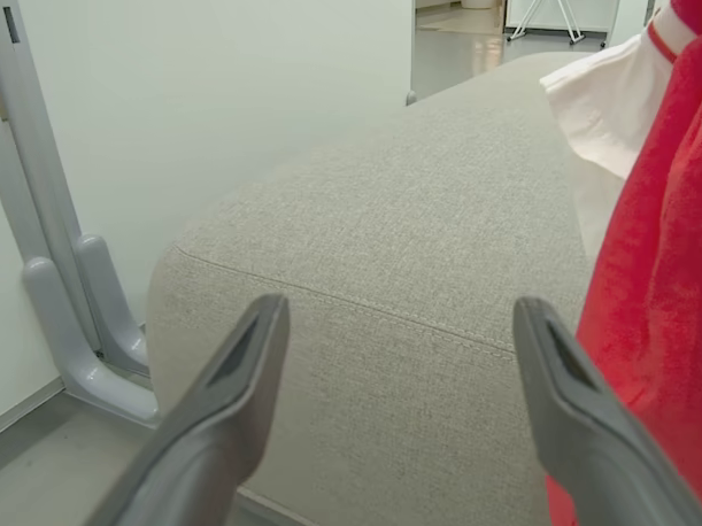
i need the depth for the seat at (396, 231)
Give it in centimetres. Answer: 42.0 centimetres from the camera.
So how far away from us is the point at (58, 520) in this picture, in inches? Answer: Roughly 23.6 inches from the viewpoint.
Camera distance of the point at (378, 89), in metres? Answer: The depth is 1.249 metres.
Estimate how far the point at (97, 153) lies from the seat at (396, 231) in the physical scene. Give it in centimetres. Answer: Looks like 44.1 centimetres.
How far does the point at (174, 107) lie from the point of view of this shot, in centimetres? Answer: Looks like 77.3 centimetres.
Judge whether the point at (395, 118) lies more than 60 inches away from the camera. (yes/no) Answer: no
